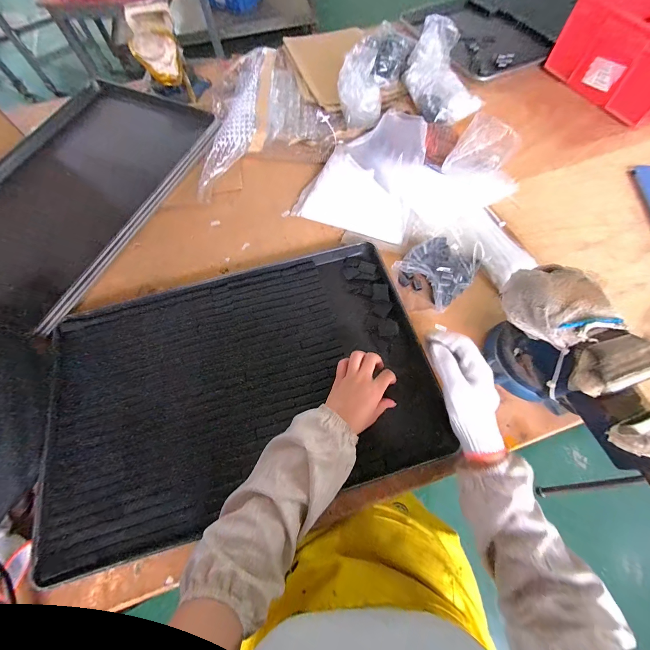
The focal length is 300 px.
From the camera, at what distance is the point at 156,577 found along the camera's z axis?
1.310ft

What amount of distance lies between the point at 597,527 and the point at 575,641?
97.6 centimetres

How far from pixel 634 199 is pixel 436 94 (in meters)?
0.460

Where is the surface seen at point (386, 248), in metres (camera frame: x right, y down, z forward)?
(0.122, -0.152, 0.588)

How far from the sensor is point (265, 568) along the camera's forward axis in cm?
33.0

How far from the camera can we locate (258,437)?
1.440ft

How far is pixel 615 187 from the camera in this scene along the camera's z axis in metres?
0.614

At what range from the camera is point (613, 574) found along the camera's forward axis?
878 millimetres

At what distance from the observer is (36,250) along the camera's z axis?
27.44 inches

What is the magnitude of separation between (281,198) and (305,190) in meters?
0.055

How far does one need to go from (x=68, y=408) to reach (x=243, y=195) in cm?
51.2

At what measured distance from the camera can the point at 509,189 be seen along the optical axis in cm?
59.9

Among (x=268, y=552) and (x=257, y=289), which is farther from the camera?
(x=257, y=289)

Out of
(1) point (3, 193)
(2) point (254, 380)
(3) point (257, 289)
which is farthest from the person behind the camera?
(1) point (3, 193)

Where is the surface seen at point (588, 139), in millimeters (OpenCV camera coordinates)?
(595, -420, 671)

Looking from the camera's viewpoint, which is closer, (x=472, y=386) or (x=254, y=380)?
(x=472, y=386)

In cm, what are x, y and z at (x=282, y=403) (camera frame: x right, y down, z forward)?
(-6.5, 12.2, 45.9)

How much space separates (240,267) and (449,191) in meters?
0.449

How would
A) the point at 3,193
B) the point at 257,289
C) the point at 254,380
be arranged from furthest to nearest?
1. the point at 3,193
2. the point at 257,289
3. the point at 254,380

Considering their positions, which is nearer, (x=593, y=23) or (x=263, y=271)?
(x=263, y=271)

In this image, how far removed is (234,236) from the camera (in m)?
0.625

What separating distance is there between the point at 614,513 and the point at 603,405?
945 millimetres

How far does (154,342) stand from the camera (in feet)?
1.668
